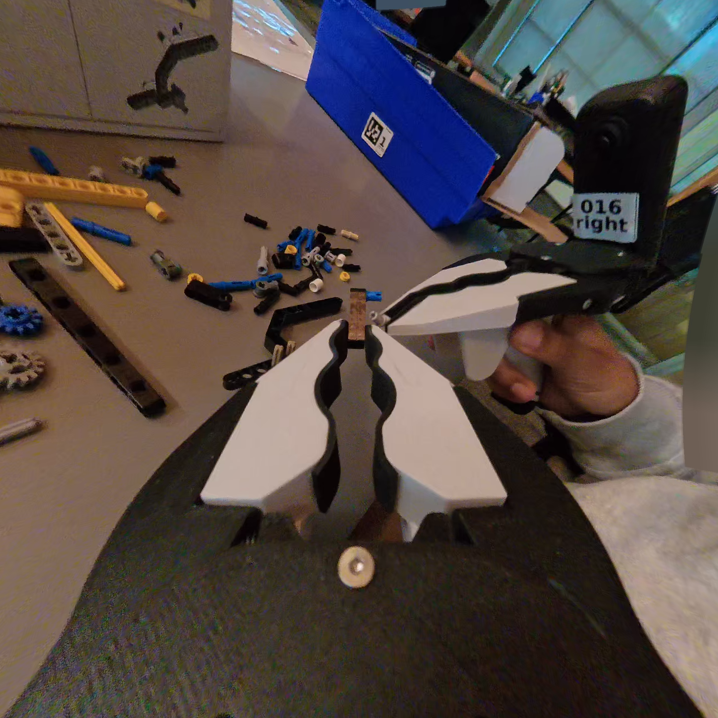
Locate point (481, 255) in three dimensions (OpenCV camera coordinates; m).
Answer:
(0.087, -0.073, 0.218)

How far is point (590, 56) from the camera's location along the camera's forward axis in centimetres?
464.2

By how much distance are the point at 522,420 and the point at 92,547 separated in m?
0.309

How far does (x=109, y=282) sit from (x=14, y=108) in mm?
114

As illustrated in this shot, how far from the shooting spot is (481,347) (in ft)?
0.575

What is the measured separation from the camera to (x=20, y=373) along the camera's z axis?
0.372 feet

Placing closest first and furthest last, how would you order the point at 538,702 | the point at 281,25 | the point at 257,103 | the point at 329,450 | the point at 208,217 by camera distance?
the point at 538,702 < the point at 329,450 < the point at 208,217 < the point at 257,103 < the point at 281,25

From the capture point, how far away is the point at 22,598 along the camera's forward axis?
0.093 metres

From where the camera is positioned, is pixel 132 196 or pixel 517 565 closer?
pixel 517 565

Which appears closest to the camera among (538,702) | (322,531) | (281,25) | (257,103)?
(538,702)

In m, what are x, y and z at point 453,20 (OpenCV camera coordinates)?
(0.556, -1.977, 1.779)

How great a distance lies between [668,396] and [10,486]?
35.2 centimetres

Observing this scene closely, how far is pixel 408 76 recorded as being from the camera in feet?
1.068

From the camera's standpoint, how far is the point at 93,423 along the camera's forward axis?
0.122 m

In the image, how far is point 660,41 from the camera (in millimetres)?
4234

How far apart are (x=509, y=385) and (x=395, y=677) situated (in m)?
0.199

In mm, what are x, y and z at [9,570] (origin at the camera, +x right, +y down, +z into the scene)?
(-104, 63, 95)

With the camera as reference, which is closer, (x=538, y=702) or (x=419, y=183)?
(x=538, y=702)

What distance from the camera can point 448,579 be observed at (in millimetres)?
49

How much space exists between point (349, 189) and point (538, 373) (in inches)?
10.35

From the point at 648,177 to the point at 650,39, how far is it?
23.716 ft

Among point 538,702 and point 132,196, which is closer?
point 538,702

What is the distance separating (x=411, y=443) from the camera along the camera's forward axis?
3.01 inches
